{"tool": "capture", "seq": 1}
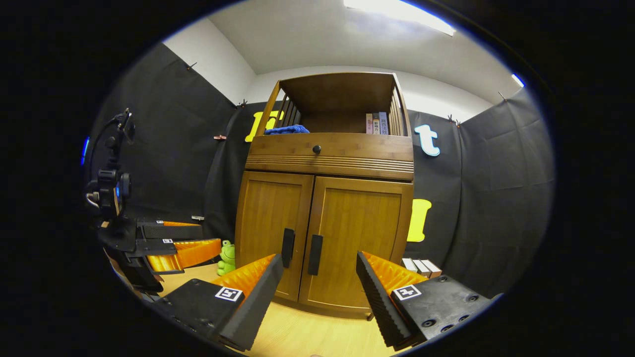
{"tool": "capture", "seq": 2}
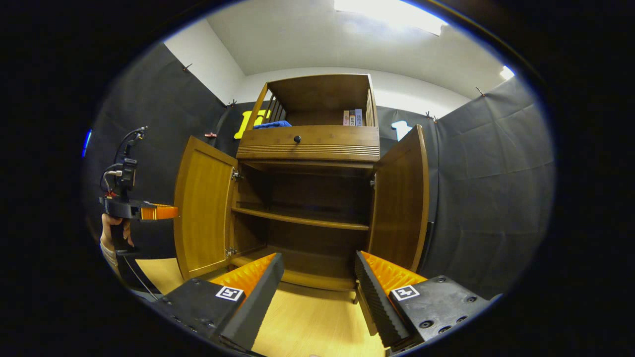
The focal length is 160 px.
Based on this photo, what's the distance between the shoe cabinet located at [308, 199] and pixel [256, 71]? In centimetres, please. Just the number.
271.5

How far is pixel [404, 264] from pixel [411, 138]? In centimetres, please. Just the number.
23.9

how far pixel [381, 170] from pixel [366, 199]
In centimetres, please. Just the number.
42.3

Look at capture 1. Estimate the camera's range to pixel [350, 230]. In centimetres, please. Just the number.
39.9

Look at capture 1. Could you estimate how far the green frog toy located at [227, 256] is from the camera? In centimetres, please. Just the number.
55.8

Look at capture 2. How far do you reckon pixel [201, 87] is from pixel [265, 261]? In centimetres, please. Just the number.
157.6

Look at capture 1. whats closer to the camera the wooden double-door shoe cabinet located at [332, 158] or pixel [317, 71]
wooden double-door shoe cabinet located at [332, 158]

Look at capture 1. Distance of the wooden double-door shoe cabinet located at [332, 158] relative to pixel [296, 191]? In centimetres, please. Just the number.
15.1

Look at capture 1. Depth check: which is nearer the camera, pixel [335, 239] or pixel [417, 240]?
pixel [335, 239]

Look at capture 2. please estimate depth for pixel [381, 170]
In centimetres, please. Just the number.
41.7

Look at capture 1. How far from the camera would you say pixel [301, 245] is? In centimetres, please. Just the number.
43.1

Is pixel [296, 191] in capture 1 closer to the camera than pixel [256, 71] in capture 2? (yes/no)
Yes.

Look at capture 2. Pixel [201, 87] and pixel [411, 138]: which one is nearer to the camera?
pixel [411, 138]

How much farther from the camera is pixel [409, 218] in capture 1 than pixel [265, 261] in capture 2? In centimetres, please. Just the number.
24.0

